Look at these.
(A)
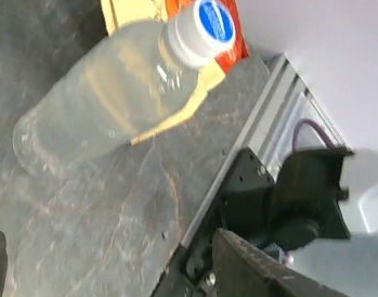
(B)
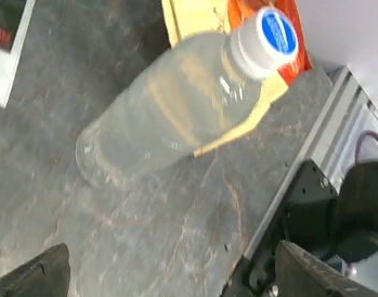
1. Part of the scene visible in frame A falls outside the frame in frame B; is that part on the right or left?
Right
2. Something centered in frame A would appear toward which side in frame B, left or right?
Right
